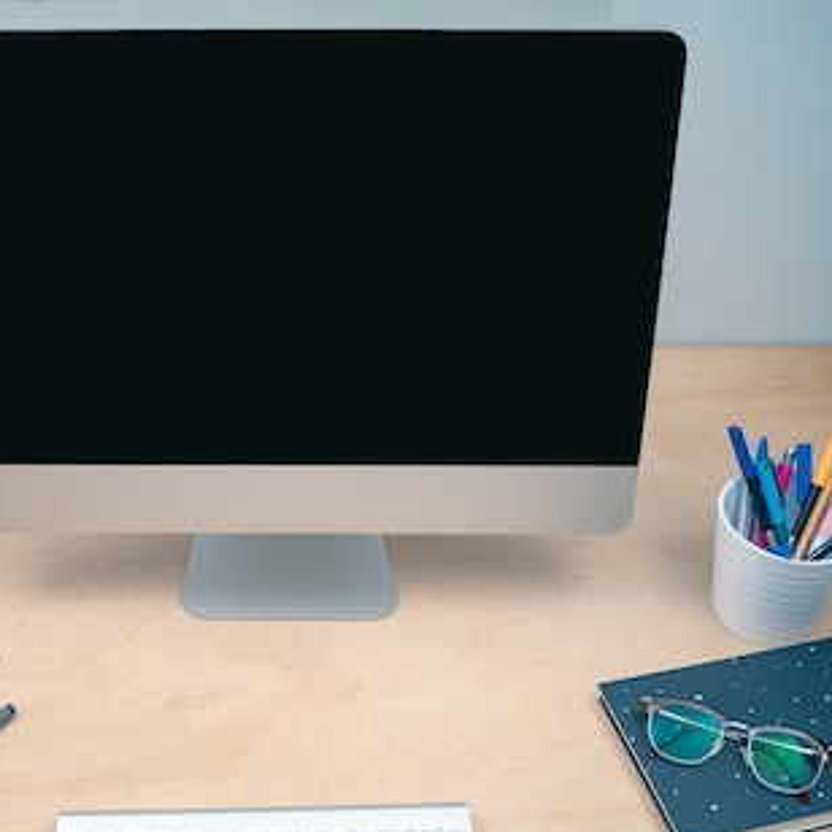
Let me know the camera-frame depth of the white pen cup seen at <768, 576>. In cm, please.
133.7 centimetres
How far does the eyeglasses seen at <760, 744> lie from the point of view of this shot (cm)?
128.5 centimetres
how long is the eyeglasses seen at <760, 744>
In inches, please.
5.8 inches
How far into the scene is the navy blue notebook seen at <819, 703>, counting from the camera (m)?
1.316 metres
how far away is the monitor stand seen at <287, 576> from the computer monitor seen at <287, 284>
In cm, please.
28.6 centimetres
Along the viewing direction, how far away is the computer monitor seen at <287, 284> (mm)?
1245 millimetres
